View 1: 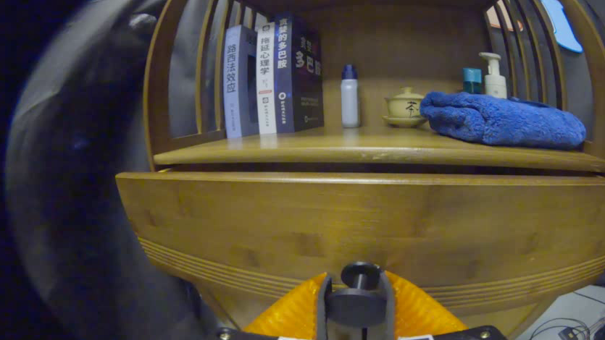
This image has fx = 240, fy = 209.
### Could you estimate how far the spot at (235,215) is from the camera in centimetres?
15.2cm

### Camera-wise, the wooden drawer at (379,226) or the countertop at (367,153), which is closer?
the wooden drawer

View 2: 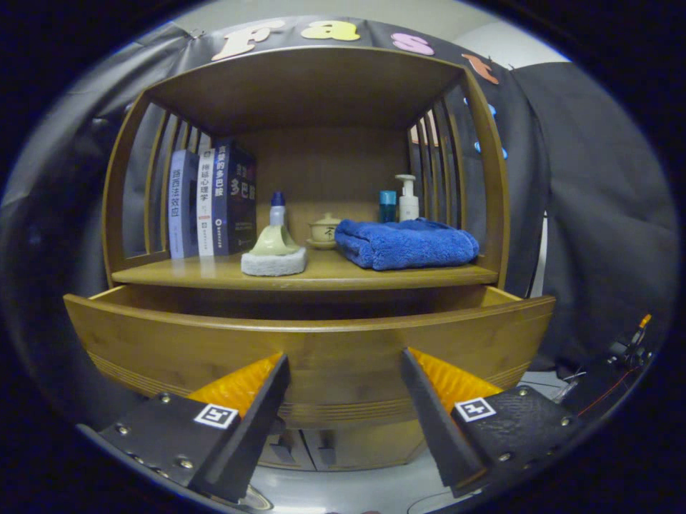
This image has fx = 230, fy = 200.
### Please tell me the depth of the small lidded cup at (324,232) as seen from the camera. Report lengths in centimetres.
45.1cm

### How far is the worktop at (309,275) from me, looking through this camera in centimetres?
24.0cm

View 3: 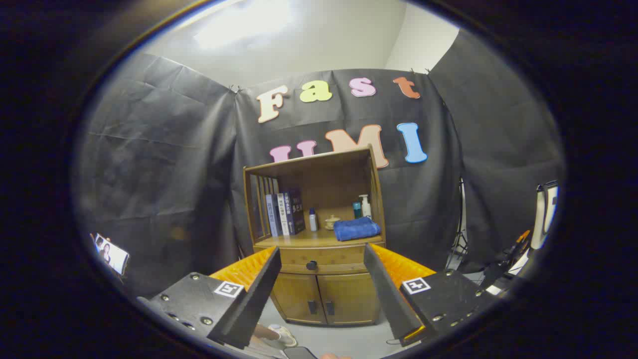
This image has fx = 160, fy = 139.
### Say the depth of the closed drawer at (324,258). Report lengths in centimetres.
55.0cm

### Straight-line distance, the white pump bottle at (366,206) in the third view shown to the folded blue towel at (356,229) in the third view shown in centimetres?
23.3cm

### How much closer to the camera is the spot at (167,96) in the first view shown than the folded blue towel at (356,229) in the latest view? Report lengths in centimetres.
33.1cm

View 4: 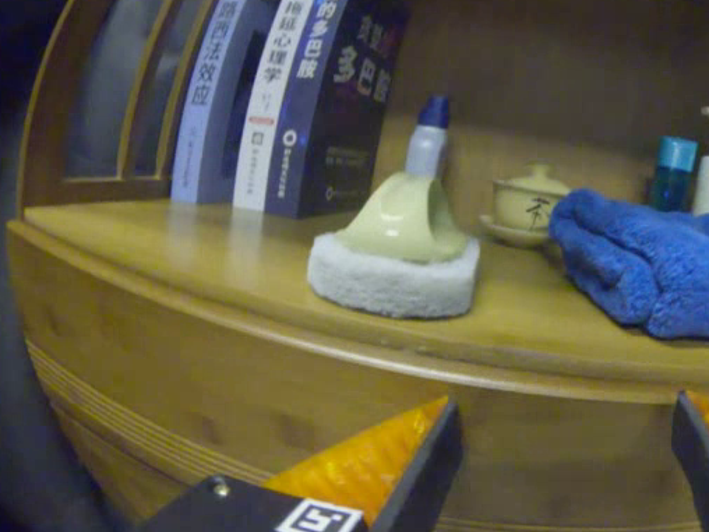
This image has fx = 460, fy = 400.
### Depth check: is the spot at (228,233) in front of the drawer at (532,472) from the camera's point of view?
nope

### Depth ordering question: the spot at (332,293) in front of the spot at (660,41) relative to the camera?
yep

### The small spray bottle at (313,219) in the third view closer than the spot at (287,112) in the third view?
yep

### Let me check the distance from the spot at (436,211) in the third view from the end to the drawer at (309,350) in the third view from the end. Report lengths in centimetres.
39.0cm

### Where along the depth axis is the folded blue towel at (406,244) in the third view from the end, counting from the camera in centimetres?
25.6cm

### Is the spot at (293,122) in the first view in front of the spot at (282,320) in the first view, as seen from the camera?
nope

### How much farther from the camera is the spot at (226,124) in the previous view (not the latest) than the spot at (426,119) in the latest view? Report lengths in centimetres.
57.2cm

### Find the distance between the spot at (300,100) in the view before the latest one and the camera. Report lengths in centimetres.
104.4cm

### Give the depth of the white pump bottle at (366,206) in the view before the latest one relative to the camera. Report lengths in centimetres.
80.2cm

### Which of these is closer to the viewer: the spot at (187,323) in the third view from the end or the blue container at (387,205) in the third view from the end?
the spot at (187,323) in the third view from the end

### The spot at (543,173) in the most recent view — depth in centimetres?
35.5cm

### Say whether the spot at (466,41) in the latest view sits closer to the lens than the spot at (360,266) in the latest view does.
nope

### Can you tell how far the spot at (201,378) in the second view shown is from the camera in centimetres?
13.0cm

